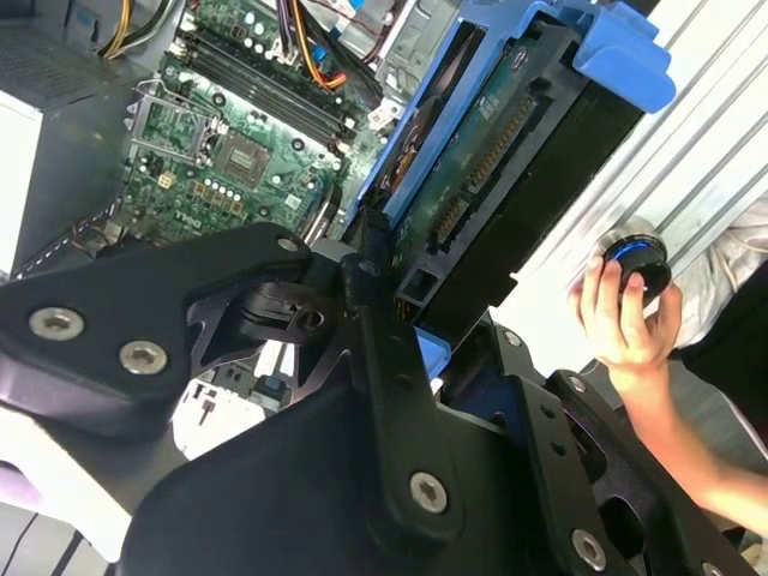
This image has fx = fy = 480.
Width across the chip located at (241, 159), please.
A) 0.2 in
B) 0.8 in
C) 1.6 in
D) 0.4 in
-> C) 1.6 in
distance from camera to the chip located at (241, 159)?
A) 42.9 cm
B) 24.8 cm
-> A) 42.9 cm
